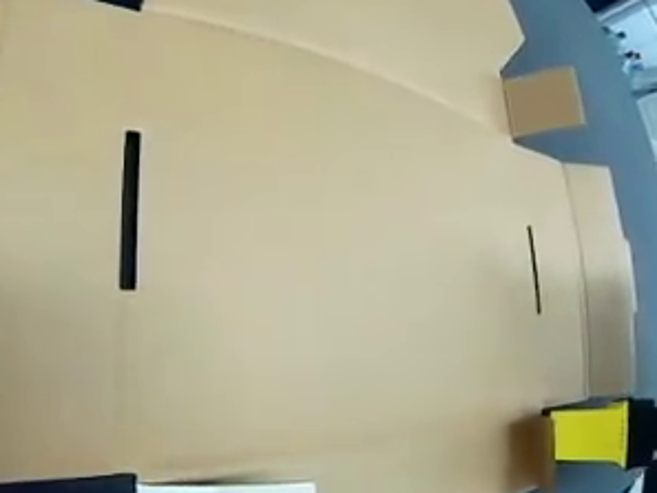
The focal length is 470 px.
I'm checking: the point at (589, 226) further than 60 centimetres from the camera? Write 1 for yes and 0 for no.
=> 0
